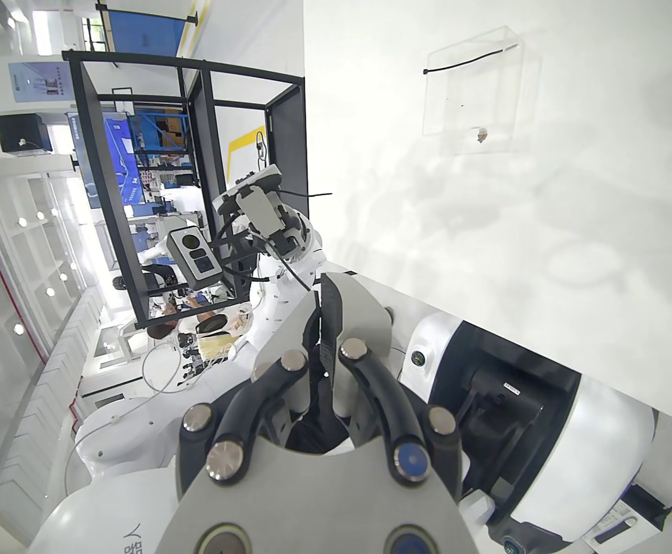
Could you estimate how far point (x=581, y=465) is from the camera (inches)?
17.7
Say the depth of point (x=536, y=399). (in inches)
23.3
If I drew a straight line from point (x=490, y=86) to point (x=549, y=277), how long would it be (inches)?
9.2
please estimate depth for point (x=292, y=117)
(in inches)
38.2
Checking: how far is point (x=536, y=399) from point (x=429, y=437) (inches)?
30.3
